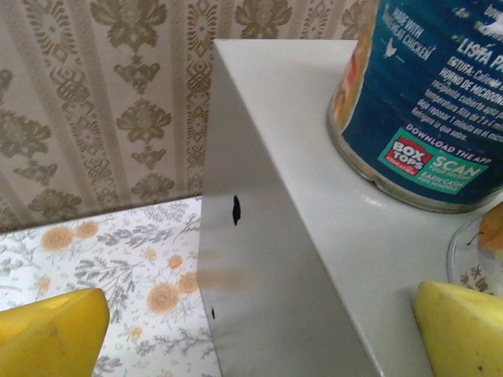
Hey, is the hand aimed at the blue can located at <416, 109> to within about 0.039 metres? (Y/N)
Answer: N
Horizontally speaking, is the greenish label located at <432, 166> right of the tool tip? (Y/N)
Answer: Y
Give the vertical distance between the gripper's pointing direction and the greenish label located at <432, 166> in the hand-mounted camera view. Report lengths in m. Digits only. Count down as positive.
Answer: -0.033
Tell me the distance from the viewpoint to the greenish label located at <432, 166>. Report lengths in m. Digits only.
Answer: 0.105
